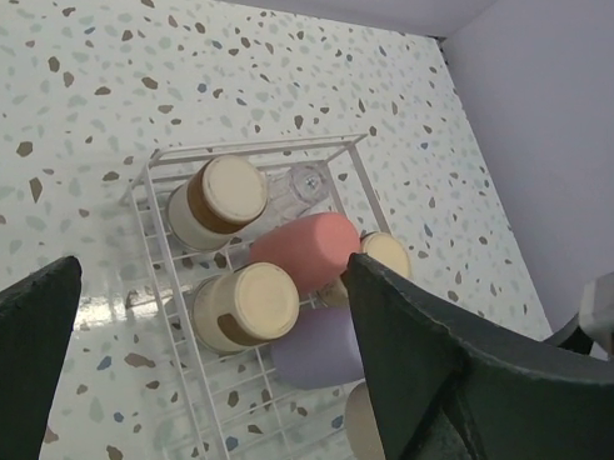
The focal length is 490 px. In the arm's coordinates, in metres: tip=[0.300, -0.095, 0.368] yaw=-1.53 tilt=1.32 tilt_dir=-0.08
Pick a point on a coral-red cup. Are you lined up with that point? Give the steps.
Coral-red cup: at (313, 246)
Where the gripper would land if it went straight down: (55, 365)
Gap right in the image ≈ 0.188 m
Gap up in the image ≈ 0.096 m
Image right, in the arm's axes = (cos(yaw), sin(yaw)) = (cos(-1.53), sin(-1.53)) = (0.041, -0.999)
Image up, in the arm's axes = (-sin(yaw), cos(yaw)) = (0.999, 0.041)
Move = gap right × image right + gap up × image up = 0.188 × (0.041, -0.999) + 0.096 × (0.999, 0.041) = (0.104, -0.184) m
New position = tip + move = (0.300, -0.095) + (0.104, -0.184) = (0.404, -0.279) m
Length of the move = √(0.104² + (-0.184)²) = 0.211 m
Lined up (within 0.02 m)? 0.211 ≥ 0.02, so no
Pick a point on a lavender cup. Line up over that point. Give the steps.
Lavender cup: at (318, 355)
Where the gripper would land if it went straight down: (55, 365)
Gap right in the image ≈ 0.213 m
Gap up in the image ≈ 0.008 m
Image right, in the arm's axes = (cos(yaw), sin(yaw)) = (cos(-1.53), sin(-1.53)) = (0.041, -0.999)
Image up, in the arm's axes = (-sin(yaw), cos(yaw)) = (0.999, 0.041)
Move = gap right × image right + gap up × image up = 0.213 × (0.041, -0.999) + 0.008 × (0.999, 0.041) = (0.017, -0.212) m
New position = tip + move = (0.300, -0.095) + (0.017, -0.212) = (0.317, -0.307) m
Length of the move = √(0.017² + (-0.212)²) = 0.213 m
Already lined up (within 0.02 m)? 0.213 ≥ 0.02, so no
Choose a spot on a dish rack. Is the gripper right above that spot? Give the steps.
Dish rack: at (285, 430)
Where the gripper would land if it went straight down: (55, 365)
Gap right in the image ≈ 0.241 m
Gap up in the image ≈ -0.055 m
Image right, in the arm's axes = (cos(yaw), sin(yaw)) = (cos(-1.53), sin(-1.53)) = (0.041, -0.999)
Image up, in the arm's axes = (-sin(yaw), cos(yaw)) = (0.999, 0.041)
Move = gap right × image right + gap up × image up = 0.241 × (0.041, -0.999) + (-0.055) × (0.999, 0.041) = (-0.045, -0.243) m
New position = tip + move = (0.300, -0.095) + (-0.045, -0.243) = (0.255, -0.338) m
Length of the move = √((-0.045)² + (-0.243)²) = 0.247 m
Lined up (within 0.02 m)? 0.247 ≥ 0.02, so no
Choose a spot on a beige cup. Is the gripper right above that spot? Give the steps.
Beige cup: at (246, 308)
Where the gripper would land if it went straight down: (55, 365)
Gap right in the image ≈ 0.128 m
Gap up in the image ≈ 0.039 m
Image right, in the arm's axes = (cos(yaw), sin(yaw)) = (cos(-1.53), sin(-1.53)) = (0.041, -0.999)
Image up, in the arm's axes = (-sin(yaw), cos(yaw)) = (0.999, 0.041)
Move = gap right × image right + gap up × image up = 0.128 × (0.041, -0.999) + 0.039 × (0.999, 0.041) = (0.044, -0.126) m
New position = tip + move = (0.300, -0.095) + (0.044, -0.126) = (0.344, -0.221) m
Length of the move = √(0.044² + (-0.126)²) = 0.133 m
Lined up (within 0.02 m)? 0.133 ≥ 0.02, so no
